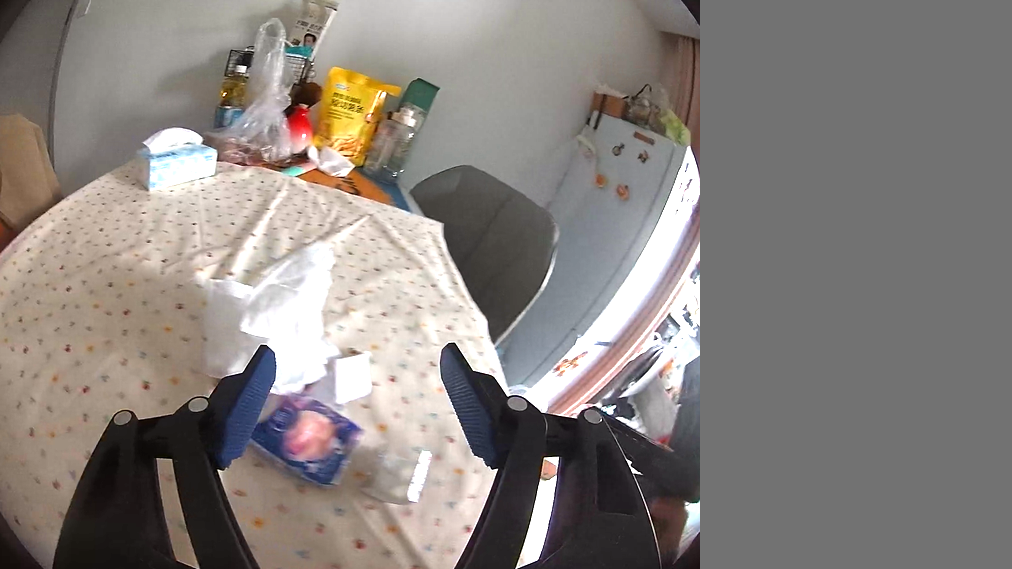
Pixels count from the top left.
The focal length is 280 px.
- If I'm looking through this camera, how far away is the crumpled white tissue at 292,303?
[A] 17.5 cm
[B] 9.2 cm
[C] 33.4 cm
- [A] 17.5 cm
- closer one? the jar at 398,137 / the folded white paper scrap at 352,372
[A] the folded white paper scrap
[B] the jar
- [A] the folded white paper scrap
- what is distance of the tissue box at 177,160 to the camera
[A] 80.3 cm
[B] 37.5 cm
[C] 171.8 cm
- [B] 37.5 cm
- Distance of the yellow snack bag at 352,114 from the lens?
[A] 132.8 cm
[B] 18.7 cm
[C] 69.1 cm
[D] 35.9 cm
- [C] 69.1 cm
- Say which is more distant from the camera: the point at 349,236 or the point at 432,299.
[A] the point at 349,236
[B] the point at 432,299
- [A] the point at 349,236
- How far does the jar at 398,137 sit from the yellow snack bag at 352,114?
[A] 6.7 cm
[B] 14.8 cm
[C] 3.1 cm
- [B] 14.8 cm
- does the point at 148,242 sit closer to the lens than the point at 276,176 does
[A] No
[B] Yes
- [B] Yes
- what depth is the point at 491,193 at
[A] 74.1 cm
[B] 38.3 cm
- [A] 74.1 cm
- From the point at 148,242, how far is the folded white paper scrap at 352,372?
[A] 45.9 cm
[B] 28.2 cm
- [B] 28.2 cm
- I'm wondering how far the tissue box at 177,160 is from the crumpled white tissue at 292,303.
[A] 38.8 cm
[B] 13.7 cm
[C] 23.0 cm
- [A] 38.8 cm
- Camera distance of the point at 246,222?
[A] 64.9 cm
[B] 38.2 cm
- [B] 38.2 cm
